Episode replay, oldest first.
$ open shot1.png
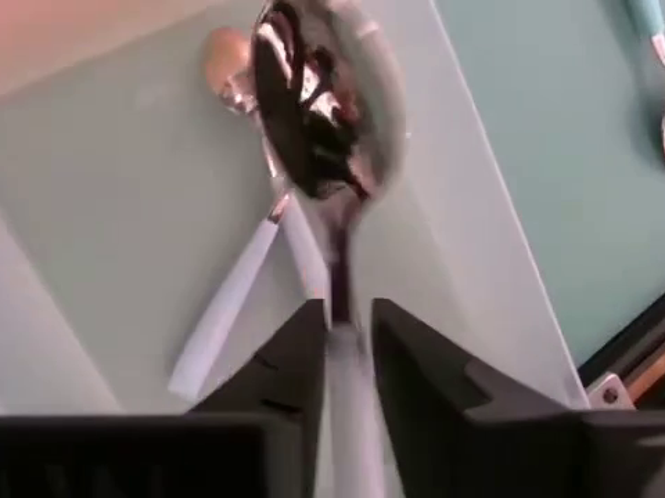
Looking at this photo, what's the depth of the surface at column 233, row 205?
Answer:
approximately 20.9 centimeters
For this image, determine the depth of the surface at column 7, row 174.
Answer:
approximately 18.3 centimeters
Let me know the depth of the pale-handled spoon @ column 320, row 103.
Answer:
approximately 11.2 centimeters
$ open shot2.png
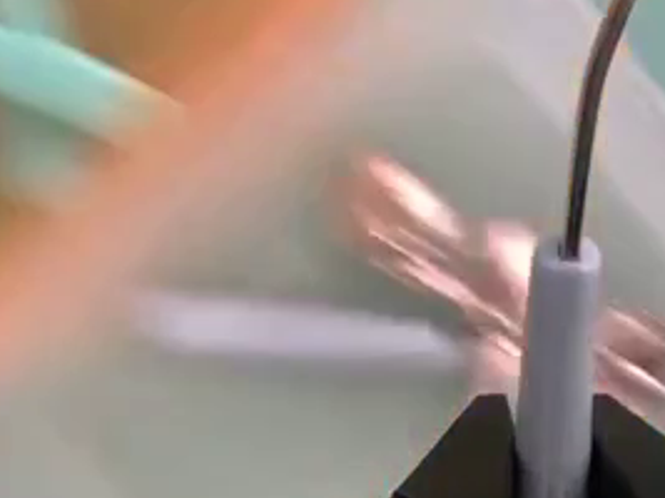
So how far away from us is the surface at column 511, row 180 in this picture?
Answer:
approximately 24.1 centimeters
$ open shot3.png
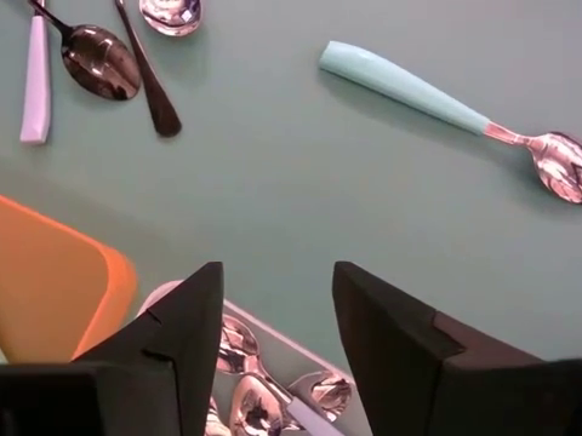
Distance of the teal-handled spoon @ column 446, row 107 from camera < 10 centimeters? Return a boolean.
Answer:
false
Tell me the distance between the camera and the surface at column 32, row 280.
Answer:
approximately 22.8 centimeters
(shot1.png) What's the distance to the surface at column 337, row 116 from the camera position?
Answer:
approximately 11.2 centimeters
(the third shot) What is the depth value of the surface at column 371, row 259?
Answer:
approximately 24.7 centimeters
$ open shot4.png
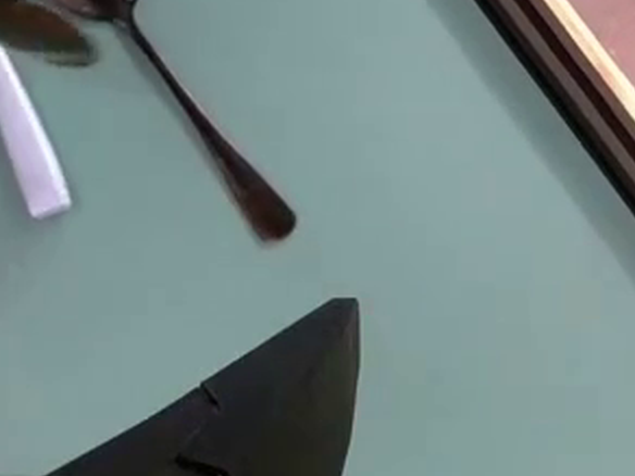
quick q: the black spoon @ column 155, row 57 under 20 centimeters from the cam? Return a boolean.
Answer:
false
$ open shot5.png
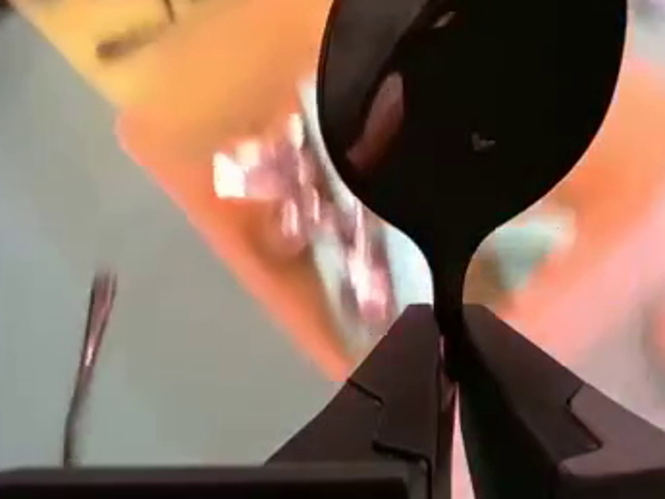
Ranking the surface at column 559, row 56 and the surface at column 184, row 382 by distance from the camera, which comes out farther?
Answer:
the surface at column 184, row 382
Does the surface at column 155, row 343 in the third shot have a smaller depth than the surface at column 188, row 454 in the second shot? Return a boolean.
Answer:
true
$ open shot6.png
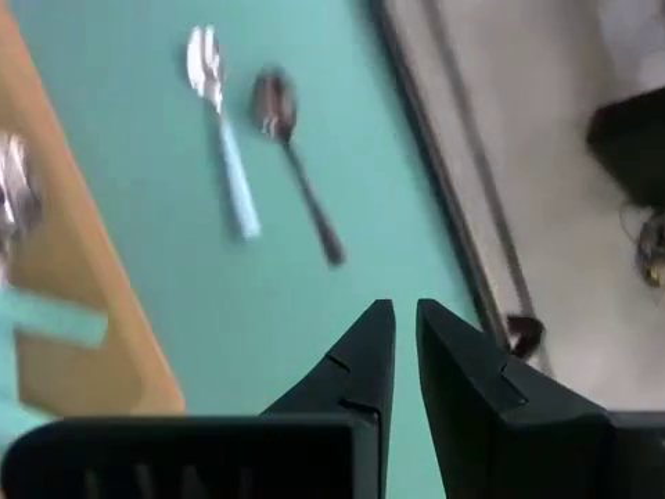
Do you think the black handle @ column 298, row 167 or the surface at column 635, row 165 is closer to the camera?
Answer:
the black handle @ column 298, row 167
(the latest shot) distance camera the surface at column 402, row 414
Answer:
approximately 43.4 centimeters
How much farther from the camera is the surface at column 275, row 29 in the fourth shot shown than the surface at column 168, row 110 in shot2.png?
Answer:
6.7 centimeters
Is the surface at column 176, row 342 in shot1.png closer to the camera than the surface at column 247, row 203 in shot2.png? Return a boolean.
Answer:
true
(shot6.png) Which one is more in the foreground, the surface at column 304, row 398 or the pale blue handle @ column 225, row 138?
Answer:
the surface at column 304, row 398
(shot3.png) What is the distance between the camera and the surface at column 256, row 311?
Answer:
approximately 23.5 centimeters
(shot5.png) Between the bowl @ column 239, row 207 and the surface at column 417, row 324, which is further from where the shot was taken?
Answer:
the bowl @ column 239, row 207
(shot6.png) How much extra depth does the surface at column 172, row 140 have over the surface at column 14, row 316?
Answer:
approximately 7.2 centimeters
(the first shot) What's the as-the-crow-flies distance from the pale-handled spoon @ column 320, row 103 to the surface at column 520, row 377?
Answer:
approximately 21.6 centimeters
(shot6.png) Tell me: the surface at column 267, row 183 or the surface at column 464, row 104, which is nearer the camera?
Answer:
the surface at column 267, row 183
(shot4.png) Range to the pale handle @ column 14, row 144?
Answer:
approximately 30.6 centimeters
